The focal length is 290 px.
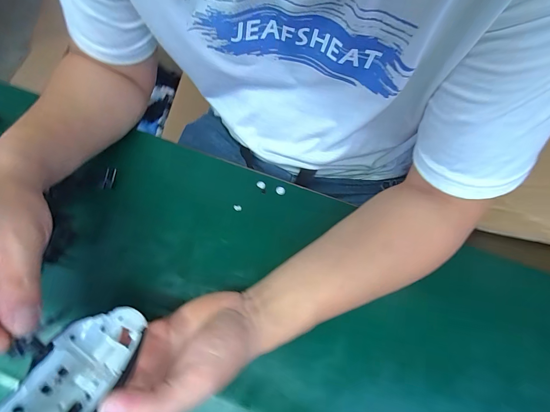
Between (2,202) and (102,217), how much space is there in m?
0.135

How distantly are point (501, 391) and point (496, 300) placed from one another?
0.091 metres

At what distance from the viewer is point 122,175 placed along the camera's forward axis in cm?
36.7

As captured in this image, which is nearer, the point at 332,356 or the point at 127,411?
the point at 127,411

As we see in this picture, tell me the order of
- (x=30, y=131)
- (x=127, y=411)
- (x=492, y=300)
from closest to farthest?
1. (x=127, y=411)
2. (x=30, y=131)
3. (x=492, y=300)

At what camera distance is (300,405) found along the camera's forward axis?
280 millimetres

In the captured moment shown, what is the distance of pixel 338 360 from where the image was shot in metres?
0.295

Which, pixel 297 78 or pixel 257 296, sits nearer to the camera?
pixel 257 296

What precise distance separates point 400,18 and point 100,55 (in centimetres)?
32.9

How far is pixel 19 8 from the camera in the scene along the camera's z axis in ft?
4.674

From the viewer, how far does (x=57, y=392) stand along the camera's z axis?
212 millimetres

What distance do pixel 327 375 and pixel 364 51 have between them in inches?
12.14

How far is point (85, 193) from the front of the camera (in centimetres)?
35.6

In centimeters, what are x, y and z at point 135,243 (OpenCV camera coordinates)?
(-15.9, 4.3, 33.5)

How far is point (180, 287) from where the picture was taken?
322 millimetres

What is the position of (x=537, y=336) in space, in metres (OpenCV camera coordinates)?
(0.284, 0.142, 0.317)

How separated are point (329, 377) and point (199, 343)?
0.147m

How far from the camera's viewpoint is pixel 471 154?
0.245 meters

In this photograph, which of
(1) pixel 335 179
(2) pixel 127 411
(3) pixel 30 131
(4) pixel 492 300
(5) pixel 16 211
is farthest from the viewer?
(1) pixel 335 179

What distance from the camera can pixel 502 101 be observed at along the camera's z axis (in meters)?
0.213

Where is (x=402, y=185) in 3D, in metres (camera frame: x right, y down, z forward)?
(0.143, -0.023, 0.329)

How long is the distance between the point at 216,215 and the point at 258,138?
12.7 cm
